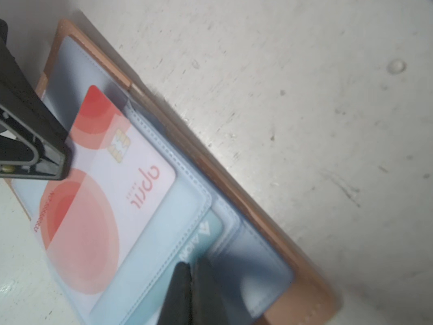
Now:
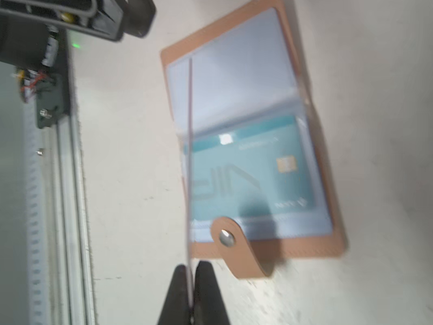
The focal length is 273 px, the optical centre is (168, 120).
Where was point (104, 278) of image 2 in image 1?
out of view
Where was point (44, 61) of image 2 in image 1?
out of view
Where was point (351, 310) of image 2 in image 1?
out of view
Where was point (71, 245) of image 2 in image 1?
out of view
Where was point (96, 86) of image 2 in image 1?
out of view
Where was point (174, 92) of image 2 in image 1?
hidden
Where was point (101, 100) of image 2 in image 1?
out of view
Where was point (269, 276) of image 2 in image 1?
out of view
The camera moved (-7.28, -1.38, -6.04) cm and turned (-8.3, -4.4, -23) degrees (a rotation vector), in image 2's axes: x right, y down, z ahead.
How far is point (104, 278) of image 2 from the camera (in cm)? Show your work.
Same point in image 1: out of view, so can't triangulate
Depth by eye ≈ 25.9 cm
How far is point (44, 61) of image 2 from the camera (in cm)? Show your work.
Same point in image 1: out of view, so can't triangulate
Depth by eye ≈ 35.4 cm
